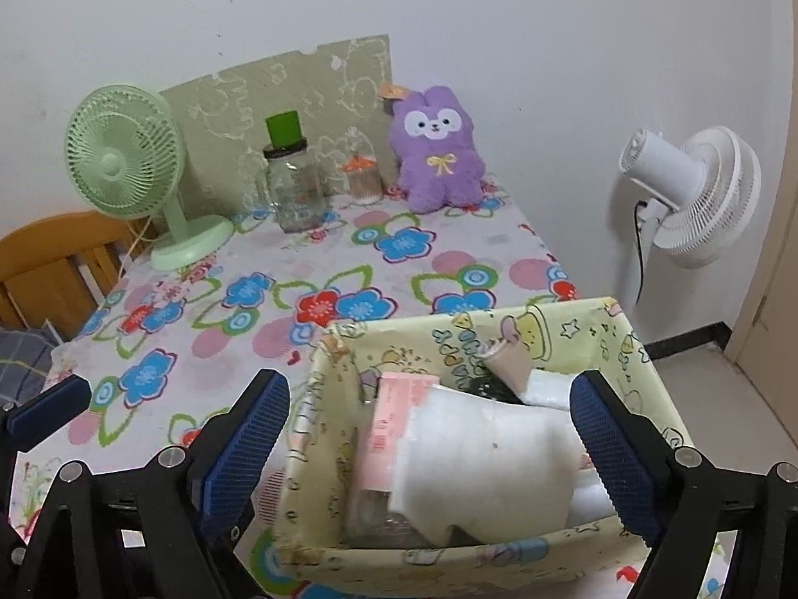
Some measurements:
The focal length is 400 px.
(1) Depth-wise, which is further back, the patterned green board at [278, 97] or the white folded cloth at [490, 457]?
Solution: patterned green board
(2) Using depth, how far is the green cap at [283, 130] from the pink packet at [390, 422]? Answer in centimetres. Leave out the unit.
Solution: 47.5
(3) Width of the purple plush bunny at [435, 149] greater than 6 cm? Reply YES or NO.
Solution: YES.
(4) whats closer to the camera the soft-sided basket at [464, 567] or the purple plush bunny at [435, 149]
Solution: soft-sided basket
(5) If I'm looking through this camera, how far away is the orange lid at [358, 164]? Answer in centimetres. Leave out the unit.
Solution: 62.0
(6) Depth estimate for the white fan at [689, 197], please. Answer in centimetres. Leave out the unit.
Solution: 60.3
